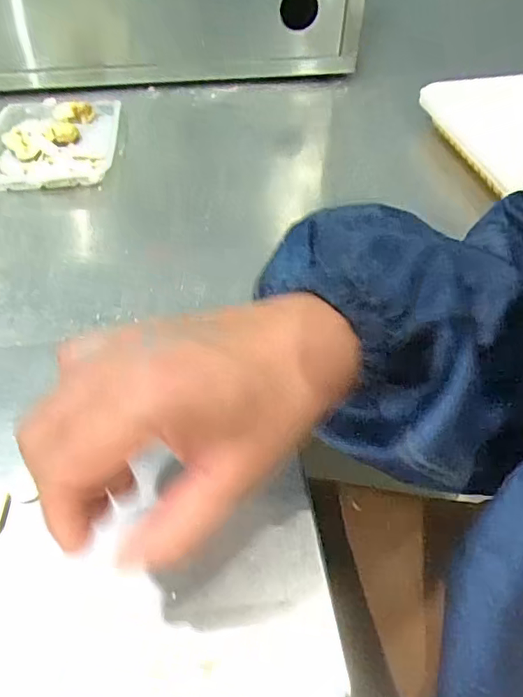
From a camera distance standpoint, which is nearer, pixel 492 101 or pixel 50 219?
pixel 50 219

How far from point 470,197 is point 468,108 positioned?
5.35 inches

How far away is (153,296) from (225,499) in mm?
247

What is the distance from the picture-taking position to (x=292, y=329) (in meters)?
0.208

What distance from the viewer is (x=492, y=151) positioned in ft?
2.288

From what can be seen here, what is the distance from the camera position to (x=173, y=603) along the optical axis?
0.850ft

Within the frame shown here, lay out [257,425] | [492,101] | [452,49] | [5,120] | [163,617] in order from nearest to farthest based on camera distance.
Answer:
1. [257,425]
2. [163,617]
3. [5,120]
4. [492,101]
5. [452,49]

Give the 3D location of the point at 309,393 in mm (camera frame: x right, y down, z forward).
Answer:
(18, 17, 202)

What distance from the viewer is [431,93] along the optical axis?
0.604 meters

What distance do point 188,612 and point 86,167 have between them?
0.430 m

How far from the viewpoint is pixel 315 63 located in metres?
0.689

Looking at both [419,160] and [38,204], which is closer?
[38,204]

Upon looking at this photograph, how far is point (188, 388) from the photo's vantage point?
18.3cm

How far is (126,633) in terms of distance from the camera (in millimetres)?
253

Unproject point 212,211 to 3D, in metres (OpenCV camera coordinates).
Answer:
(-0.045, -0.126, 0.490)

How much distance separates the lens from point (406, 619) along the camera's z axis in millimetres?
335

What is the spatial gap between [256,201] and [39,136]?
0.813 ft

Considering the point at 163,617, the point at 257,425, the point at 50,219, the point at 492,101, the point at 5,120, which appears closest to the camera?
the point at 257,425

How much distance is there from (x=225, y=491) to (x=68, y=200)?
0.407m

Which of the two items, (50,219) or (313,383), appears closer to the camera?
(313,383)

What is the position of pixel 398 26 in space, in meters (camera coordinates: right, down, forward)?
(0.235, -0.553, 0.919)

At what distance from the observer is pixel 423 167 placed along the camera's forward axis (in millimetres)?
591

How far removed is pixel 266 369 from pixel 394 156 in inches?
18.82
